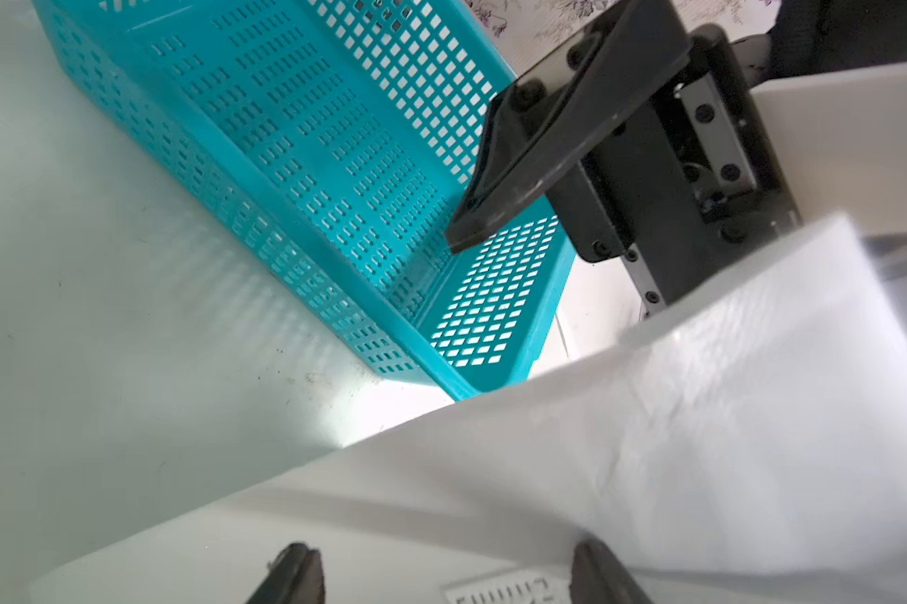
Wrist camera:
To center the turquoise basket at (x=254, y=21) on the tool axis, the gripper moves 157 millimetres to the left and 104 millimetres up.
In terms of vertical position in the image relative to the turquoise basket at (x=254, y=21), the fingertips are further down.
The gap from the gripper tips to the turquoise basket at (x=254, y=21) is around 409 millimetres.
